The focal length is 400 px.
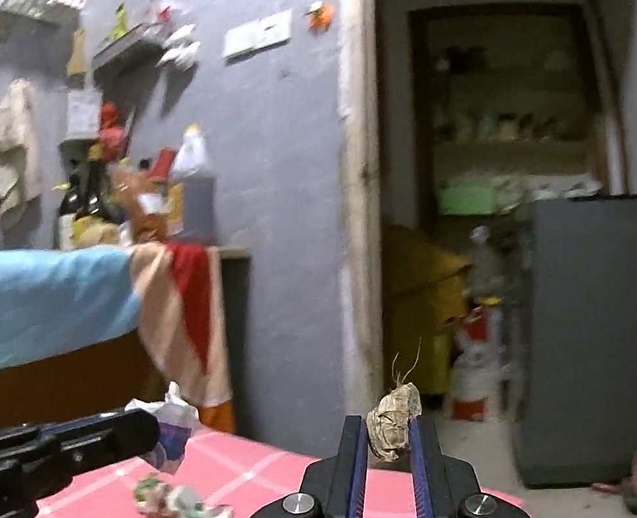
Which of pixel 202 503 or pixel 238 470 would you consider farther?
pixel 238 470

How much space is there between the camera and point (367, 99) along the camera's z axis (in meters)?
0.755

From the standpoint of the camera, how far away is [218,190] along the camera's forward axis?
2.859 feet

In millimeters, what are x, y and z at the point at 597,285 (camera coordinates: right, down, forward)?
(707, 44, 837)

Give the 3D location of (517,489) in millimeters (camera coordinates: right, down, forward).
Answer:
(583, 681, 934)

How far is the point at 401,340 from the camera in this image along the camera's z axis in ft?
5.405

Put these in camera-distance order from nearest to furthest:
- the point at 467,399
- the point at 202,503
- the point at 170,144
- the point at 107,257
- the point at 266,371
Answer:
the point at 202,503, the point at 107,257, the point at 266,371, the point at 170,144, the point at 467,399

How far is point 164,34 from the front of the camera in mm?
917

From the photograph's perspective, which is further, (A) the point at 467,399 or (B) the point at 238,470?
(A) the point at 467,399

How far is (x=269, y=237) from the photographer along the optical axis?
81.6 cm

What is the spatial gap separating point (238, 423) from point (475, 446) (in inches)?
35.37

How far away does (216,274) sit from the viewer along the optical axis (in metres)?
0.708

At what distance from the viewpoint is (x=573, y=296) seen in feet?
2.831

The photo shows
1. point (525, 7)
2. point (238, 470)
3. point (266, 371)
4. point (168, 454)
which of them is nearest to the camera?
point (168, 454)

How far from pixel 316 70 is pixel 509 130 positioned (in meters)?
1.376

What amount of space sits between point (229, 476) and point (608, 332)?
96.7 centimetres

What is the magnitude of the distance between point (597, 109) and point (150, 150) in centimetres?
186.3

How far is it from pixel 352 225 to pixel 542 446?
2.665ft

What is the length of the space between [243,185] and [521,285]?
0.853m

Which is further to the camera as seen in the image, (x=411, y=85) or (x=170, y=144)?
(x=411, y=85)

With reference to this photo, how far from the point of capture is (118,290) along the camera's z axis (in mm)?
519

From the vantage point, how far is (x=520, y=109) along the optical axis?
172.2 cm

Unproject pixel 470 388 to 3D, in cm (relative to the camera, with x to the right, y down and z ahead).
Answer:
(61.1, 51.7, 147.1)
